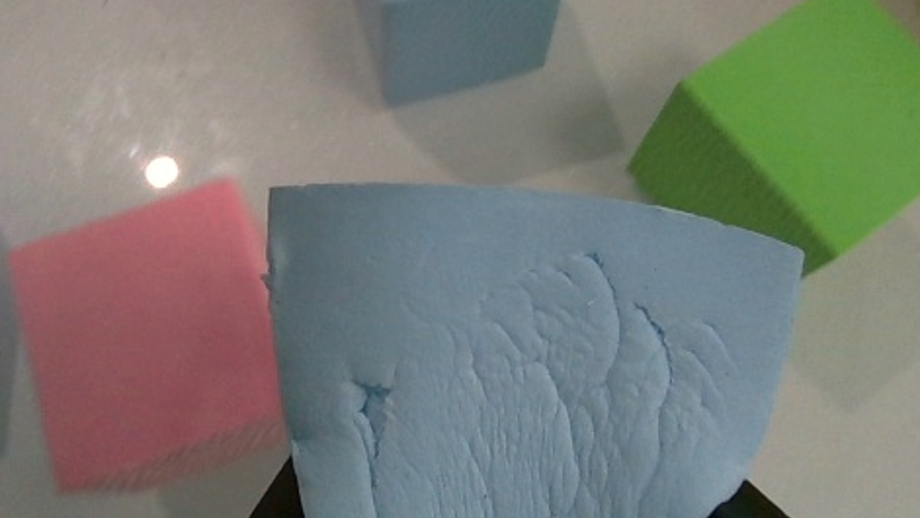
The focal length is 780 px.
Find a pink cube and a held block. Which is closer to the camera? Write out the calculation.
Pink cube: at (149, 335), depth ~ 18.6 cm
Held block: at (528, 434), depth ~ 7.6 cm
Depths: 7.6 < 18.6
Closer: held block
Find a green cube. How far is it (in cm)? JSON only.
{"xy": [811, 120], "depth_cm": 20.3}
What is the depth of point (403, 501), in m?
0.075
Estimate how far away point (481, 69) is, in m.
0.265
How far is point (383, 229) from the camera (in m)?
0.075
